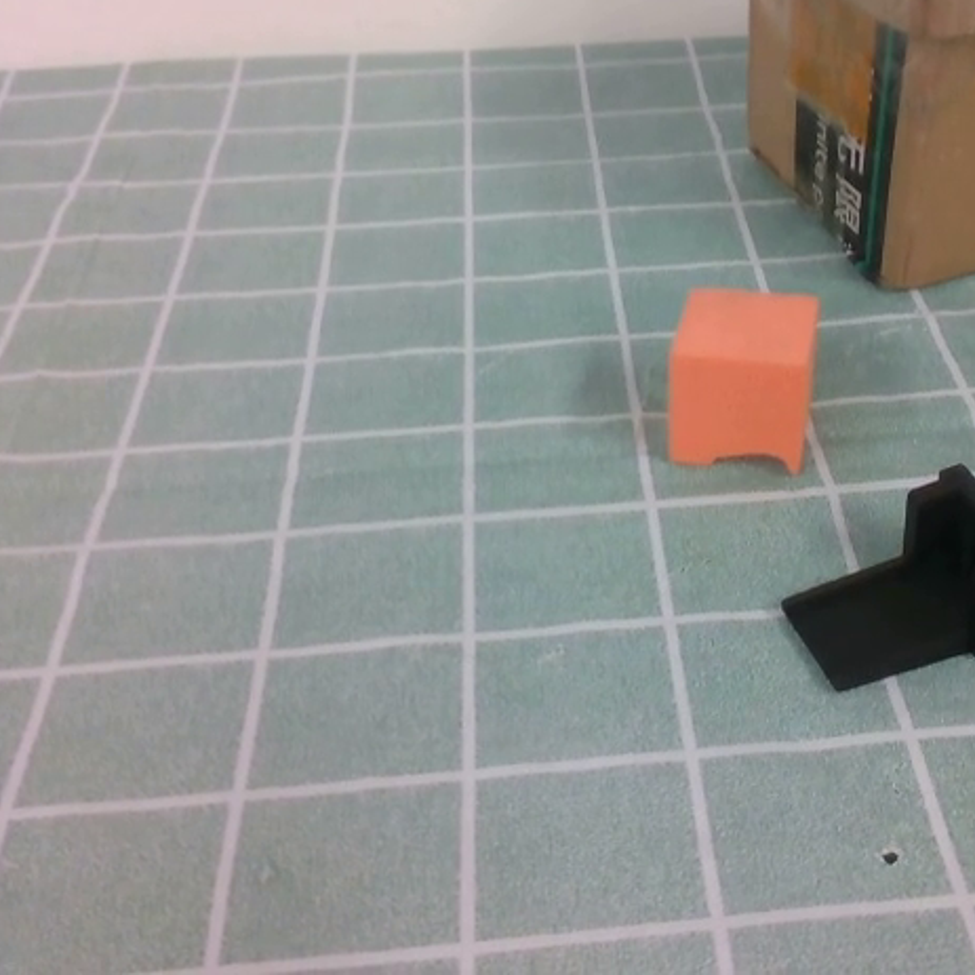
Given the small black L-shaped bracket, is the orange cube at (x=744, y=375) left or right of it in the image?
left
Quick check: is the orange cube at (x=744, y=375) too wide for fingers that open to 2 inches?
no
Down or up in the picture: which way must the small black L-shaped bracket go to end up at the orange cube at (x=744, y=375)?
up
